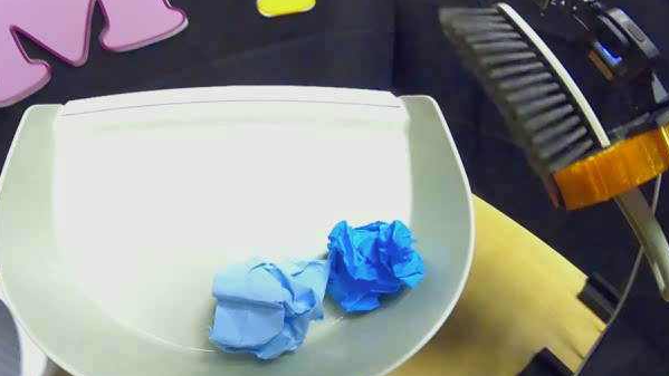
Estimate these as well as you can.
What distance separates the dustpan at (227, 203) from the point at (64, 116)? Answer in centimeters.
9.8 centimeters
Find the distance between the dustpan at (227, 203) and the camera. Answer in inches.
5.7 inches
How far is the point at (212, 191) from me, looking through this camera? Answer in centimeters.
14.5 centimeters
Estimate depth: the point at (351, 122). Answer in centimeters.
16.8 centimeters
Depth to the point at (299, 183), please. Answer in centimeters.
15.6 centimeters
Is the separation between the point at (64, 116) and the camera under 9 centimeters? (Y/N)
N
